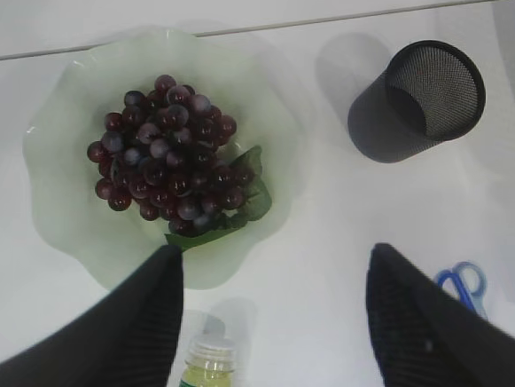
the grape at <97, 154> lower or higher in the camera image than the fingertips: higher
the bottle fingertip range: 255 millimeters
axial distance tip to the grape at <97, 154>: 241 millimeters
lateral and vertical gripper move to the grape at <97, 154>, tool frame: left by 146 millimeters / down by 54 millimeters
